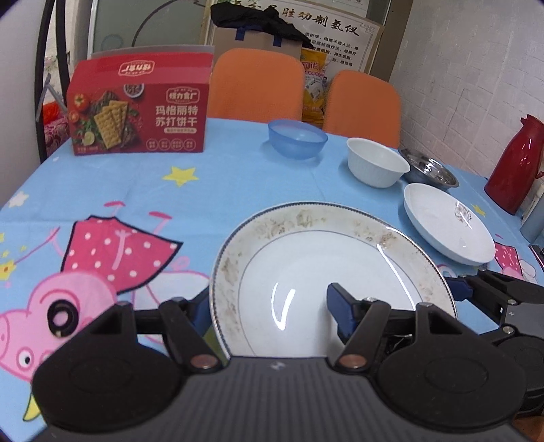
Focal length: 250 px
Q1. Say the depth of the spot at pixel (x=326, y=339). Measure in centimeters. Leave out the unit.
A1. 15.0

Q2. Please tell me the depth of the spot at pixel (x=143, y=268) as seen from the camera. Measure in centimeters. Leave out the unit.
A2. 18.7

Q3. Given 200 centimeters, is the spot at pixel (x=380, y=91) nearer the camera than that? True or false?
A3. true

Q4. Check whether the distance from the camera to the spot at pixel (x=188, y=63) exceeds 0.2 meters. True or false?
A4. true

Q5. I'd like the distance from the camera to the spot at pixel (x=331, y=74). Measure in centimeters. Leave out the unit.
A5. 119.7

